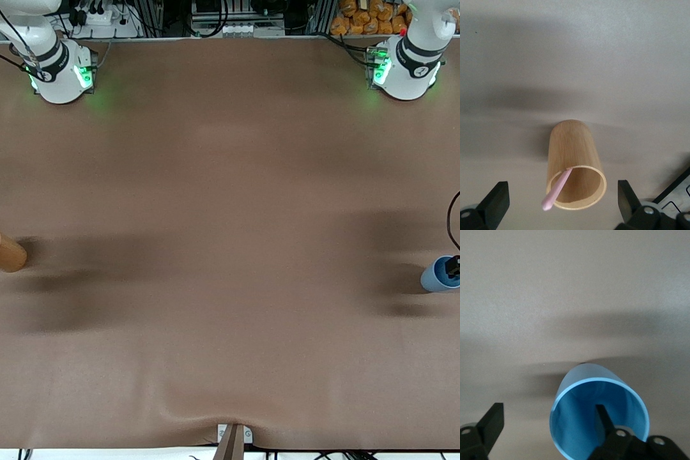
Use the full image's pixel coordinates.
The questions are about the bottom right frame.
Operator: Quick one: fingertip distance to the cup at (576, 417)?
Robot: 50 millimetres.
